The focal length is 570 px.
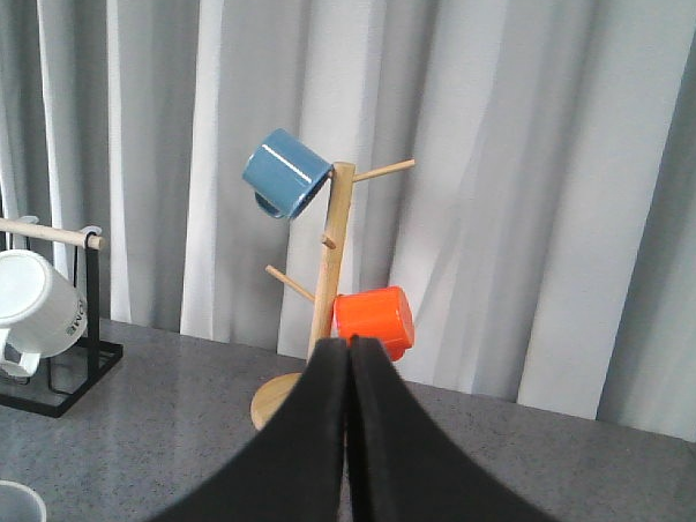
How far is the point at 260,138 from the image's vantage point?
696 mm

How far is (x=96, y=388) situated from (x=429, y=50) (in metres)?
0.53

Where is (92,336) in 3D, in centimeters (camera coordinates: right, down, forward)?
(-28.2, 8.3, 63.5)

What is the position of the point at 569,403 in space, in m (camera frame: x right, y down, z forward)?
(0.271, 0.174, 0.709)

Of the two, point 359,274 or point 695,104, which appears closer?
point 695,104

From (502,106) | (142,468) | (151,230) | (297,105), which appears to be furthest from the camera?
(151,230)

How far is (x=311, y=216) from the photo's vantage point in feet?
2.29

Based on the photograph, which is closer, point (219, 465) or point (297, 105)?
point (219, 465)

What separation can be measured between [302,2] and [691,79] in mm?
413

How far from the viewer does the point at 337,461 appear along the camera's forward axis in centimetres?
7.2

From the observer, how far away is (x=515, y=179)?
63.2cm

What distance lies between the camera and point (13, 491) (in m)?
0.38

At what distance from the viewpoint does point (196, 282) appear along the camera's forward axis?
75.1 cm

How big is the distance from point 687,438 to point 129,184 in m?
0.75

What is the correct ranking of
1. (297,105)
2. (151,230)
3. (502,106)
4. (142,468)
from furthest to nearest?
(151,230) > (297,105) > (502,106) > (142,468)

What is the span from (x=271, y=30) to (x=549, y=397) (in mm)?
551

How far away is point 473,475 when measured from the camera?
6.9cm

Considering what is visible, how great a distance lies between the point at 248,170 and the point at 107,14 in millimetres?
265

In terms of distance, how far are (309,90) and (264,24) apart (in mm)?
88

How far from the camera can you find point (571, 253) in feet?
2.10

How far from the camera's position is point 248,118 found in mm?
679

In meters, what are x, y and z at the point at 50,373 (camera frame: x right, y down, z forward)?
(-0.323, 0.122, 0.626)

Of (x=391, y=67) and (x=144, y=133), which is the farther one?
(x=144, y=133)
